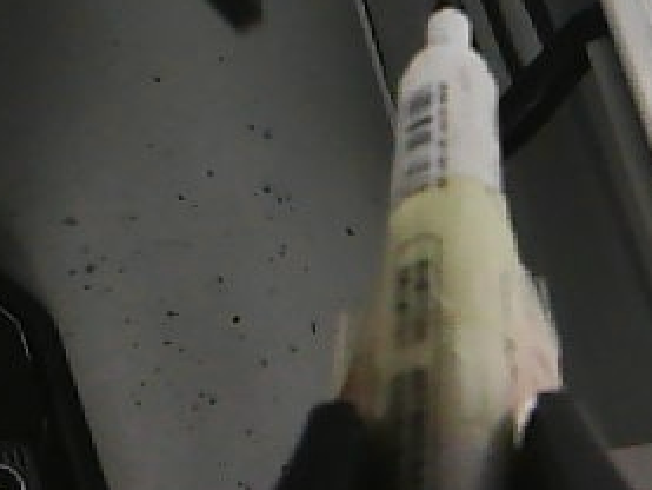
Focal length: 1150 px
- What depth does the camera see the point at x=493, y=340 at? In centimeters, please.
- 11.9 cm.
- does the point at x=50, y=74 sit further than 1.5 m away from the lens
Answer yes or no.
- No.
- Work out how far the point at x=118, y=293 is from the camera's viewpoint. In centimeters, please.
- 107.9 cm.
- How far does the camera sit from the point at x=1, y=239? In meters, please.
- 1.080 m.
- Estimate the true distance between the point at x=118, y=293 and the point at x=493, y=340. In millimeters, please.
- 982 mm.
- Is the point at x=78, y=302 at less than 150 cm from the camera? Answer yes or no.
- Yes.
